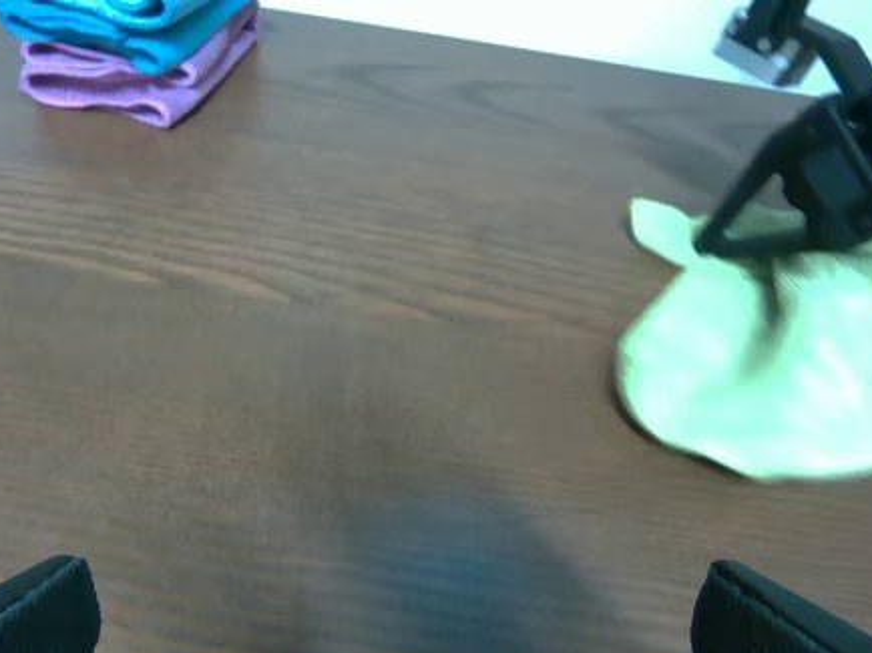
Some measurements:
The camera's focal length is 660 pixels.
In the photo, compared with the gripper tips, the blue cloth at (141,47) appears higher.
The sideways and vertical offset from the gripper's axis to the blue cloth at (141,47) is 142 mm to the left and 72 mm up.
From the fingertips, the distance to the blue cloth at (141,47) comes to 377 mm.
